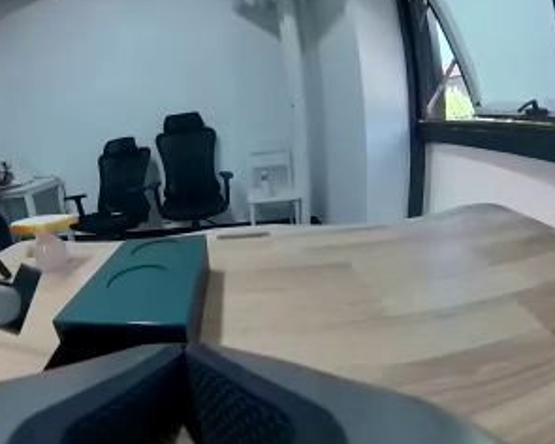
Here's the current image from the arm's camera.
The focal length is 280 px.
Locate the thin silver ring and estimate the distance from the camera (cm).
I don't see the thin silver ring anywhere in the frame.
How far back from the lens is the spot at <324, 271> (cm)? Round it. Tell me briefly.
48 cm from the camera.
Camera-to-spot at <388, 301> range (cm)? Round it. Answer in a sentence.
The depth is 39 cm.
